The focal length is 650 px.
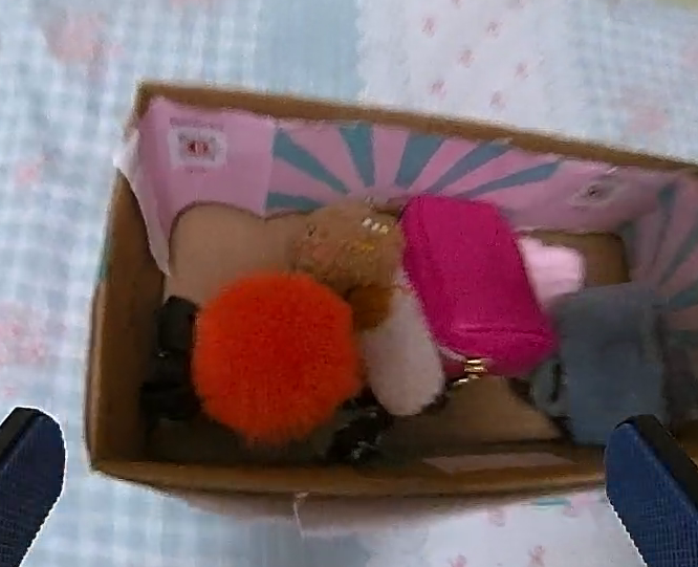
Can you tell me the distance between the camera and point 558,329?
12.68 inches

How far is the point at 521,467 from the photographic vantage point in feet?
0.902

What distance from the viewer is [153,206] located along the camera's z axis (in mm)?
304

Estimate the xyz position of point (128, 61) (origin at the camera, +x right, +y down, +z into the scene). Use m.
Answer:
(-0.144, -0.144, 0.388)

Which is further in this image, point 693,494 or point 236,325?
point 236,325

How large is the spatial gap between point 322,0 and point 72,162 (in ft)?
0.696

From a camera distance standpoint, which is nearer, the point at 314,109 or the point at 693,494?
the point at 693,494

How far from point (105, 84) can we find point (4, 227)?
0.370ft

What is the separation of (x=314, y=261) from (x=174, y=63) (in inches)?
7.30

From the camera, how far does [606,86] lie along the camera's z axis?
0.467 meters

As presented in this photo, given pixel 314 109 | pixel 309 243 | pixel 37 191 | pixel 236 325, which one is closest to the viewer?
pixel 236 325

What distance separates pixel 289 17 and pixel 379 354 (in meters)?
0.258

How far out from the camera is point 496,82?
0.444 meters

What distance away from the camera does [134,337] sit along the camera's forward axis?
0.285 metres

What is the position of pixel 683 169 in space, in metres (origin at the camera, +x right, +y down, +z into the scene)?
(0.192, -0.062, 0.331)

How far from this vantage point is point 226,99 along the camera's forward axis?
287 millimetres

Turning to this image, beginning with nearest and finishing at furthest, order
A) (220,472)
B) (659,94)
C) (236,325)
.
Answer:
1. (220,472)
2. (236,325)
3. (659,94)

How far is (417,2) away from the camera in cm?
45.2

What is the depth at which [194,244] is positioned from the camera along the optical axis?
0.357 metres

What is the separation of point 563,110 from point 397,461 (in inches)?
11.61

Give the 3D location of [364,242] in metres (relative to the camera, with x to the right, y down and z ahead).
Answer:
(0.007, -0.020, 0.317)

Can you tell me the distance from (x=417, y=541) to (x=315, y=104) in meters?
0.237

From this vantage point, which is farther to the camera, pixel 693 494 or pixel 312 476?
pixel 312 476
